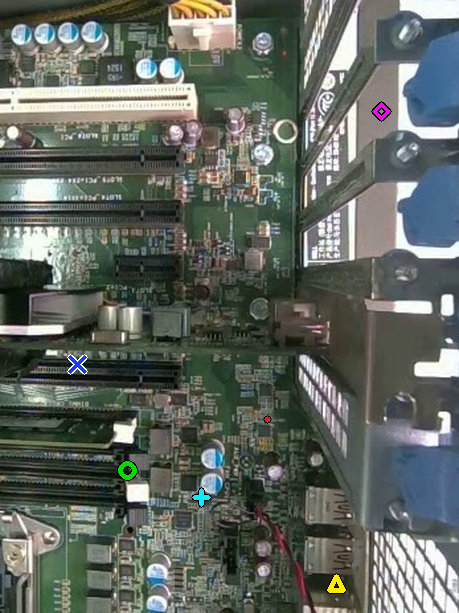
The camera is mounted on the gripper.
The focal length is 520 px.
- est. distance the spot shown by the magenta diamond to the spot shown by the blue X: 14.9cm
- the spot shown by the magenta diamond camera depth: 9.4cm
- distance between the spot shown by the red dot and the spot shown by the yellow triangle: 6.1cm
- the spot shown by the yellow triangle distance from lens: 19.1cm
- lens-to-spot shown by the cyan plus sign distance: 20.5cm
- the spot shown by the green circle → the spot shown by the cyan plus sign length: 3.1cm
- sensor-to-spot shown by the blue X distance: 20.1cm
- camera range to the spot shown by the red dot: 20.4cm
